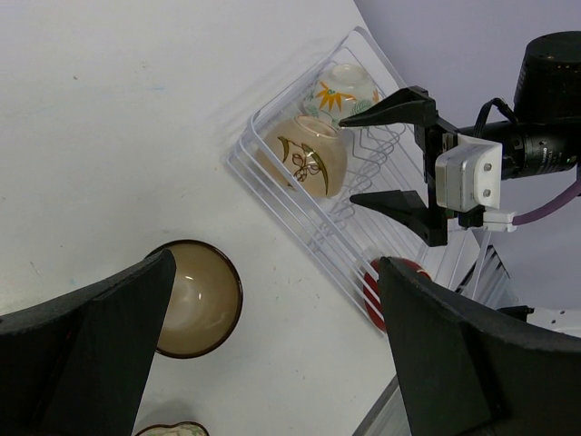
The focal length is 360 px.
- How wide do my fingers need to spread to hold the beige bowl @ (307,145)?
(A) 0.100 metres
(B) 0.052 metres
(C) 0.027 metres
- (A)
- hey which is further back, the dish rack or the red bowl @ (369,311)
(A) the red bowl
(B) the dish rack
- (B)
